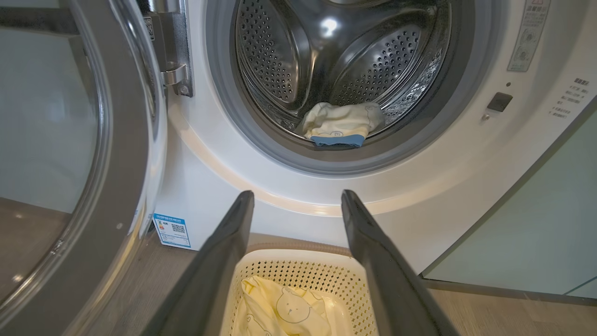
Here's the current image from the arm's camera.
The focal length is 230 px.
### Which would the camera see as farther away: the basket near (299, 273) or the drum near (280, 60)? Return JSON.
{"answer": "drum"}

### distance from camera to the spot at (216, 78)? [meters] Return JSON.
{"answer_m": 0.295}

### distance camera the spot at (336, 265)
[meters] Return JSON.
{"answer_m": 0.474}

### Not the pixel distance, the real one: how far is the drum near (280, 60) from the basket near (299, 273)? [meters] Return JSON.
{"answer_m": 0.534}

